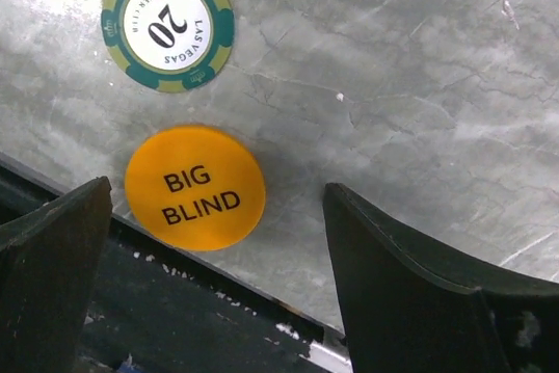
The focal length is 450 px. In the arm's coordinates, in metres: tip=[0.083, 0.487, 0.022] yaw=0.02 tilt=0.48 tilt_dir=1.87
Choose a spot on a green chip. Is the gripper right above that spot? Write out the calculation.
Green chip: at (167, 12)
Spot straight below the gripper: (217, 183)
Error right in the image ≈ -0.014 m
Error up in the image ≈ 0.056 m
Image right, in the arm's axes = (cos(yaw), sin(yaw)) = (cos(0.02), sin(0.02)) = (1.000, 0.020)
Image up, in the arm's axes = (-sin(yaw), cos(yaw)) = (-0.020, 1.000)
Move = error right × image right + error up × image up = -0.014 × (1.000, 0.020) + 0.056 × (-0.020, 1.000) = (-0.015, 0.056) m
Target = tip + move = (0.083, 0.487) + (-0.015, 0.056) = (0.068, 0.543) m
Distance to move = √((-0.015)² + 0.056²) = 0.058 m
Lined up (within 0.02 m)? 0.058 ≥ 0.02, so no
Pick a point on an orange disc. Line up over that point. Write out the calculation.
Orange disc: at (195, 179)
Spot straight below the gripper: (217, 183)
Error right in the image ≈ -0.008 m
Error up in the image ≈ 0.001 m
Image right, in the arm's axes = (cos(yaw), sin(yaw)) = (cos(0.02), sin(0.02)) = (1.000, 0.020)
Image up, in the arm's axes = (-sin(yaw), cos(yaw)) = (-0.020, 1.000)
Move = error right × image right + error up × image up = -0.008 × (1.000, 0.020) + 0.001 × (-0.020, 1.000) = (-0.008, 0.001) m
Target = tip + move = (0.083, 0.487) + (-0.008, 0.001) = (0.075, 0.488) m
Distance to move = √((-0.008)² + 0.001²) = 0.008 m
Lined up already (within 0.02 m)? 0.008 < 0.02, so yes
